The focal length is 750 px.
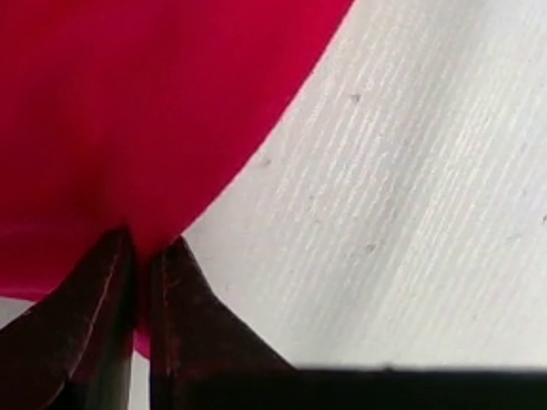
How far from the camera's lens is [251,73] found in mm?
144

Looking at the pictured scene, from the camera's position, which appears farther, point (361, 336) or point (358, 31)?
point (361, 336)

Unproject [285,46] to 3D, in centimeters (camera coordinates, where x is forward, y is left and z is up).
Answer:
(14.6, -0.2, 3.1)

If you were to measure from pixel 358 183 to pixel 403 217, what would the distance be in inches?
0.69

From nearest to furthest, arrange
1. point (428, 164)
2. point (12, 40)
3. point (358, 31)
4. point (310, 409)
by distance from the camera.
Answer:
point (310, 409) → point (12, 40) → point (358, 31) → point (428, 164)

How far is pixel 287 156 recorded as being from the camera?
0.167 meters

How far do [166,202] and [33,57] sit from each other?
1.48 inches

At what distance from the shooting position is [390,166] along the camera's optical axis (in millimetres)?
181

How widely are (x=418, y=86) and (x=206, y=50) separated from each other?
0.194 feet

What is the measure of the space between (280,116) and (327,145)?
17 mm

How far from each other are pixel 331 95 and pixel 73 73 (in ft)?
0.198

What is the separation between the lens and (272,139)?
6.44 inches

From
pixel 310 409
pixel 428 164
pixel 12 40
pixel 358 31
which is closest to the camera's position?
pixel 310 409

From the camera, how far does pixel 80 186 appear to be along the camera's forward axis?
0.138 meters

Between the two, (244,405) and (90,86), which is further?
(90,86)

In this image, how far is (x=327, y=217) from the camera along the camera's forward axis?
17.8cm

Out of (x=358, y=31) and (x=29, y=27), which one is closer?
(x=29, y=27)

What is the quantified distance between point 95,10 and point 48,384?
7.5 centimetres

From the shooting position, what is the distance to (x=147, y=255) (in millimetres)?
146

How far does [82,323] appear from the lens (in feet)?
0.324

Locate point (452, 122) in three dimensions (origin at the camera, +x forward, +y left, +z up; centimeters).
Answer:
(18.4, -4.2, 2.0)

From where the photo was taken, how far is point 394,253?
0.192 metres

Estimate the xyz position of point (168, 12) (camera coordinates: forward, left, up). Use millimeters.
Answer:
(132, 19, 35)
